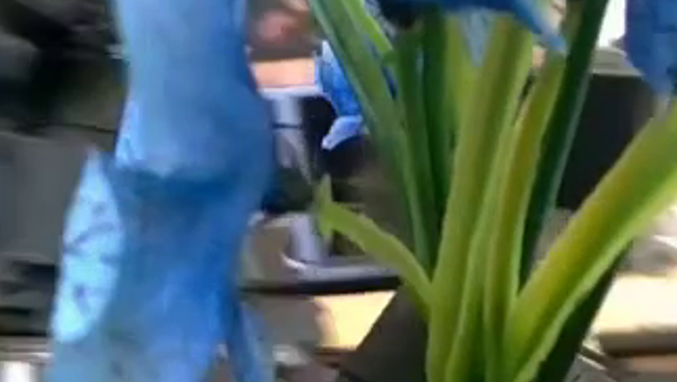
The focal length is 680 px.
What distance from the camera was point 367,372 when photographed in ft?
0.240

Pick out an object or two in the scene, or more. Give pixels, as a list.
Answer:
- green stems (501, 315)

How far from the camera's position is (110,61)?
0.861 feet

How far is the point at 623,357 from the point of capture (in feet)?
1.872

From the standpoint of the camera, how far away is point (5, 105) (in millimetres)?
234

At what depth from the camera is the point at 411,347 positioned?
0.264 ft

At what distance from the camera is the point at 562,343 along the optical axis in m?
0.073

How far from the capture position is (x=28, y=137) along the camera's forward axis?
24.1 centimetres

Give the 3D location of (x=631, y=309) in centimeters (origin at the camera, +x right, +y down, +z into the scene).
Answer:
(27.7, 11.2, 62.8)

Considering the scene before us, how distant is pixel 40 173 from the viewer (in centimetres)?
24.0
